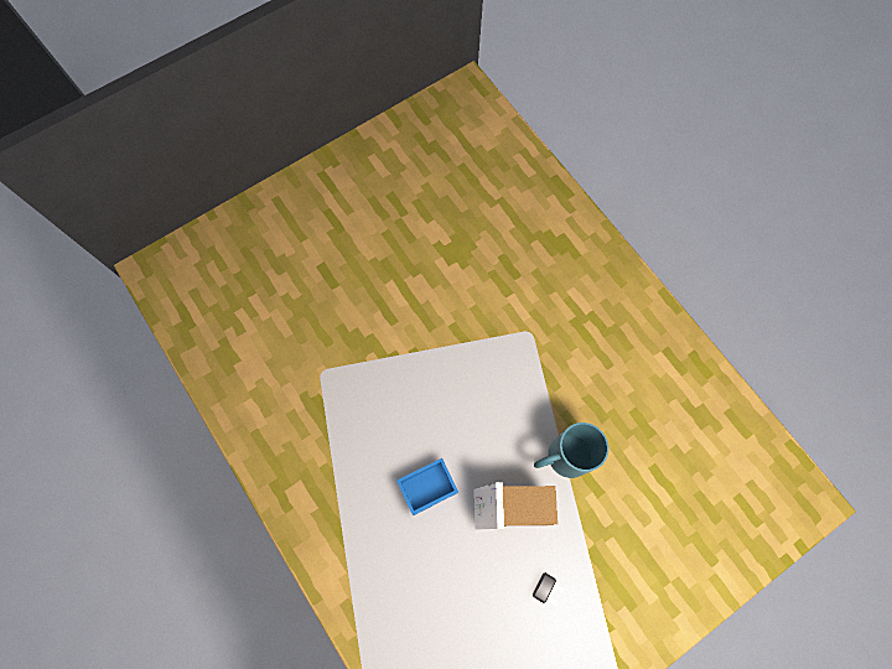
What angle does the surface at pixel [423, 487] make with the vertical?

90 deg.

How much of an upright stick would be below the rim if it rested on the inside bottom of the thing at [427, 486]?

2.7 centimeters.

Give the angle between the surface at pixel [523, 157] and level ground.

0 deg.

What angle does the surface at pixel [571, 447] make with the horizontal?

0 deg.

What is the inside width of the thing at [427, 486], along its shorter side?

5.1 centimeters.

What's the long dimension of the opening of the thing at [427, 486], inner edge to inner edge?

7.3 centimeters.

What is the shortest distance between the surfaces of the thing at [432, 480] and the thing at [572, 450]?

12.8 centimeters.

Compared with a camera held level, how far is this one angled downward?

72 deg.

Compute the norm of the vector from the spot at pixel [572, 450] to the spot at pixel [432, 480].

24.2 centimeters.

